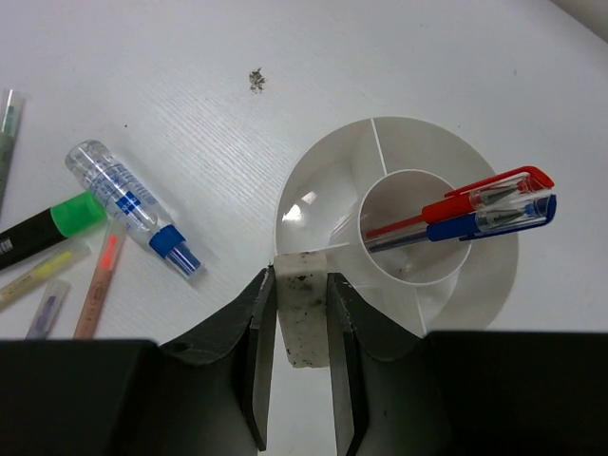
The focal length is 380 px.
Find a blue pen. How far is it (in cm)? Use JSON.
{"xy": [535, 213], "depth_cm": 16.4}
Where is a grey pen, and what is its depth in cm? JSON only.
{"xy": [17, 99], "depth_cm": 30.7}
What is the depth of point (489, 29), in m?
0.355
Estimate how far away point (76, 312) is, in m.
0.284
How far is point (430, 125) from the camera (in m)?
0.231
